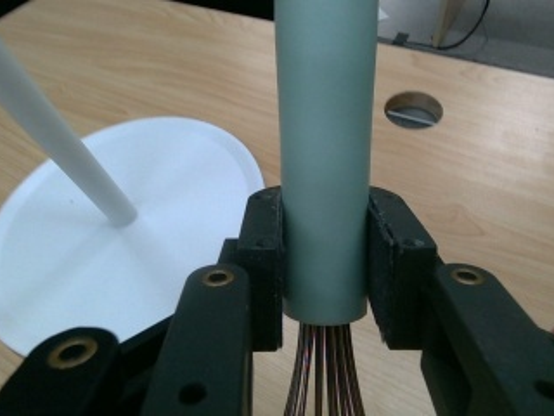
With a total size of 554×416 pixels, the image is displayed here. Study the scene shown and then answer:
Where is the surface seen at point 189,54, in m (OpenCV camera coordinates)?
(-0.094, -0.167, 0.415)

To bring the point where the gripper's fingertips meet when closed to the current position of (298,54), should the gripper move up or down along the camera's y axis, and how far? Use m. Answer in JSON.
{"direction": "up", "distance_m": 0.040}

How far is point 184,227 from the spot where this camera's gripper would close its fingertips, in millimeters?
178

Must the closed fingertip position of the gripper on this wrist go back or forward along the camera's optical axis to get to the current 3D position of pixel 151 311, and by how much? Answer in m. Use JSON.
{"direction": "forward", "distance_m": 0.126}

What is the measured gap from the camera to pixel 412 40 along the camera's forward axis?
1488mm

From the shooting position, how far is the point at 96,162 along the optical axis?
240 mm

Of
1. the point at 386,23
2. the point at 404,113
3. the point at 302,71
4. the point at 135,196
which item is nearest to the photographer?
the point at 302,71

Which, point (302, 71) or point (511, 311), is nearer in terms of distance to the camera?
point (511, 311)

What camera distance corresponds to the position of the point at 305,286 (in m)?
0.093

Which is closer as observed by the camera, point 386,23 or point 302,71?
point 302,71

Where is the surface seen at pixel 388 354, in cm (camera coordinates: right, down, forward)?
(6.4, 8.4, 21.2)

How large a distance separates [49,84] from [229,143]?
9.60 inches

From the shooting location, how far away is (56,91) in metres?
0.408

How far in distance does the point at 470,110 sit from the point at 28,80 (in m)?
0.313

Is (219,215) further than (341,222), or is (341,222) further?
(219,215)

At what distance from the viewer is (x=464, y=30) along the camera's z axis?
1491mm

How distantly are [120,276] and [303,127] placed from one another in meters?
0.212

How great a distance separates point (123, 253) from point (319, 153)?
0.218 metres

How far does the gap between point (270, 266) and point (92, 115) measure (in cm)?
36.2

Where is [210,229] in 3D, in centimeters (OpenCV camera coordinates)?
(-4.6, 1.5, 26.6)

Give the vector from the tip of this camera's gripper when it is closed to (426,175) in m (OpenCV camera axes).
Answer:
(0.098, -0.031, 0.168)

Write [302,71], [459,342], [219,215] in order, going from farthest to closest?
[219,215] → [302,71] → [459,342]

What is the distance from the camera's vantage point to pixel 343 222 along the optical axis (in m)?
0.089

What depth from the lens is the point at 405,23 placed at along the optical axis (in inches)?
61.50

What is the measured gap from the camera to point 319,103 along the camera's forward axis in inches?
3.27

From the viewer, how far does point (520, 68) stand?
4.308 feet

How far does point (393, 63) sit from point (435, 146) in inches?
4.51
